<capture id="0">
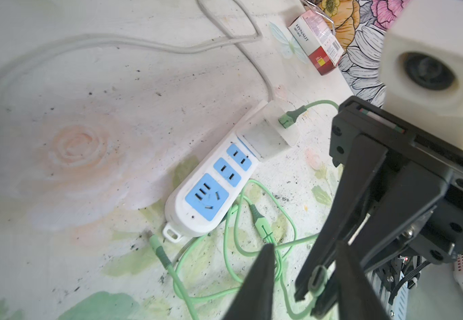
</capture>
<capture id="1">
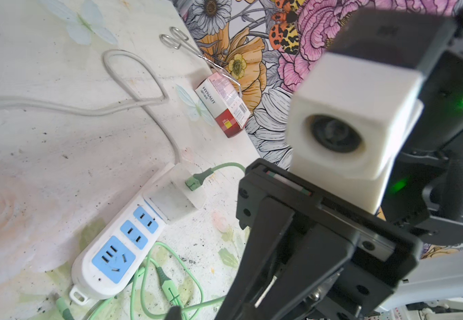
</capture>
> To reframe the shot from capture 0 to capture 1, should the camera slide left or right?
Right.
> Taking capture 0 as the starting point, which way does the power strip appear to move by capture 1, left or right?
Left.
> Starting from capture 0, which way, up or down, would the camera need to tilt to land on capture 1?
Up.
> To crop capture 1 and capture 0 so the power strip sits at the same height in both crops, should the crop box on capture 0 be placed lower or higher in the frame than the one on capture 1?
Higher.
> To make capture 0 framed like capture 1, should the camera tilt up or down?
Up.
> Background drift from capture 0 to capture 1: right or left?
Left.
